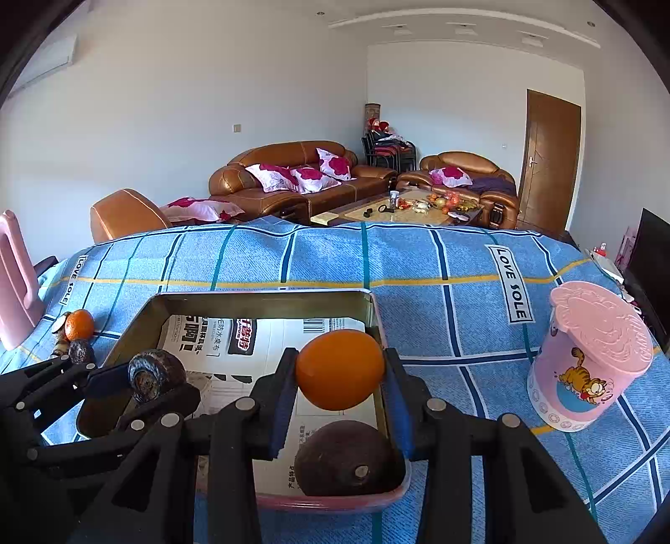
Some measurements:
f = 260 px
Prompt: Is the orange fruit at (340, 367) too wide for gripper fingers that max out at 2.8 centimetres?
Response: Yes.

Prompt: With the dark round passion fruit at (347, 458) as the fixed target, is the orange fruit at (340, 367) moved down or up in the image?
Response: Down.

